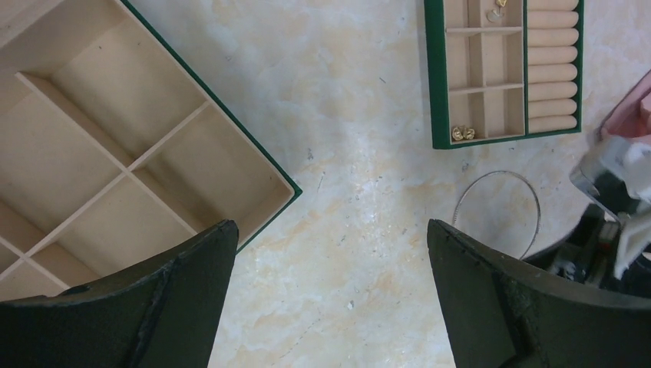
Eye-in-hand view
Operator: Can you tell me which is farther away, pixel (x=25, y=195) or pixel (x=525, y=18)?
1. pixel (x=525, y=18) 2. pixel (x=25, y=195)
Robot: 1
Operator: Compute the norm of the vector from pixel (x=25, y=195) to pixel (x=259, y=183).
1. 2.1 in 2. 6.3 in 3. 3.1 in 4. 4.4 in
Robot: 2
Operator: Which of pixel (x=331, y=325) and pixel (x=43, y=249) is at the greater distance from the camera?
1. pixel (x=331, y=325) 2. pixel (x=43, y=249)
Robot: 1
